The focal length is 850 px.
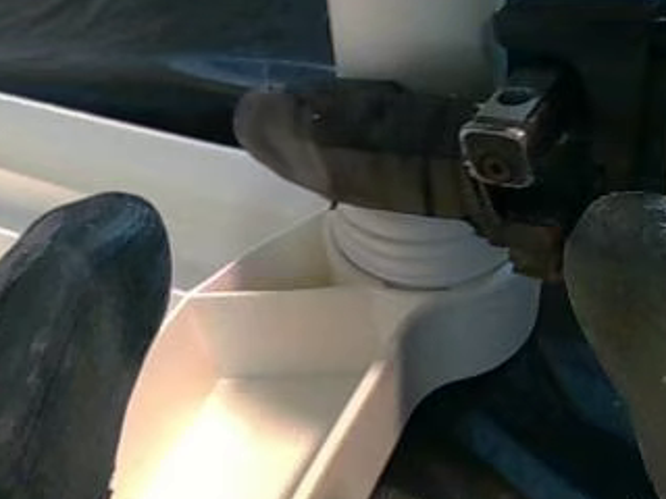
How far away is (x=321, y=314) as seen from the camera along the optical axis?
192mm

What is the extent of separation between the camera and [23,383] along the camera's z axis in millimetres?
65

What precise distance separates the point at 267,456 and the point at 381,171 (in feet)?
0.224

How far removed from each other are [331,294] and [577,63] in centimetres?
7.8

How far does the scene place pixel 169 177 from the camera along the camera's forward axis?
22.8 cm

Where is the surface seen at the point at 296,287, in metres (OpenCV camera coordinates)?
(-0.009, 0.009, 0.206)

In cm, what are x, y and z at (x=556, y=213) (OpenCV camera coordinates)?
(3.8, -0.6, 14.7)

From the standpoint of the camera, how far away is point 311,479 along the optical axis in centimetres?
16.3

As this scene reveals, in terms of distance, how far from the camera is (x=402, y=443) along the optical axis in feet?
0.642

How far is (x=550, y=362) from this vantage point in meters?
0.204

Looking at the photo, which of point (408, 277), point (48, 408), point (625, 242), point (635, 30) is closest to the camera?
point (48, 408)

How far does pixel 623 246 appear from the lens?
0.092 m

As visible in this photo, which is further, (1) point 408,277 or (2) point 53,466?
(1) point 408,277

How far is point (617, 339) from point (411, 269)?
3.63 inches

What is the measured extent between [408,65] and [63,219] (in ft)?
0.313

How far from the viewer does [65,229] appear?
3.30 inches

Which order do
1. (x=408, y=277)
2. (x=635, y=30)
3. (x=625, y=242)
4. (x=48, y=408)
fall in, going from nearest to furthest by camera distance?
(x=48, y=408) < (x=625, y=242) < (x=635, y=30) < (x=408, y=277)

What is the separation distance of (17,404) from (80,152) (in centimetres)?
18.9

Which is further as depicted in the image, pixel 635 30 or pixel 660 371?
pixel 635 30

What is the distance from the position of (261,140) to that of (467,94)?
1.74 inches

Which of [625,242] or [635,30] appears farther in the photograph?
[635,30]

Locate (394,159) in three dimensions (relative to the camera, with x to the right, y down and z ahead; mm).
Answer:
(11, -17, 160)

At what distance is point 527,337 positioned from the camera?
0.208m
